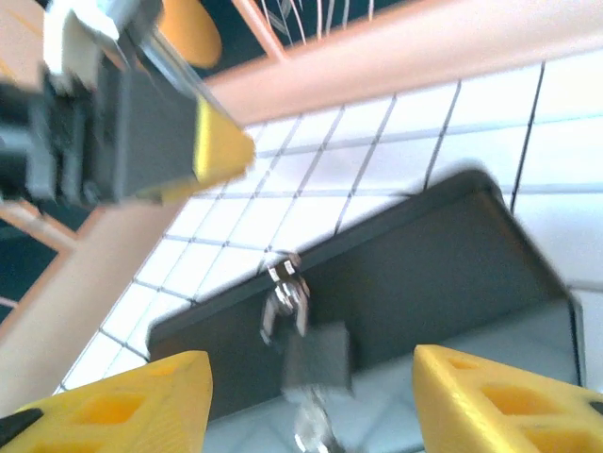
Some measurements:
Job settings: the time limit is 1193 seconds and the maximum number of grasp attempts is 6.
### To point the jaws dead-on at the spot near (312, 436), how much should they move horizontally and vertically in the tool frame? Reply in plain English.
0.3 cm to the right and 7.8 cm down in the tool frame.

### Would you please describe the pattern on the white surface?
It has a grid of dark lines that divides it into squares.

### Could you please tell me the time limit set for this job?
The time limit is 1193 seconds.

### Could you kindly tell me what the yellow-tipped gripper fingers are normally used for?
They are normally used for grasping and holding objects.

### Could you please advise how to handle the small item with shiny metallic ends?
Please grip it gently by its square middle part and avoid pulling on the shiny ends.

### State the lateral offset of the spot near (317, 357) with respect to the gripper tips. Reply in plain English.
0.5 cm to the right or so.

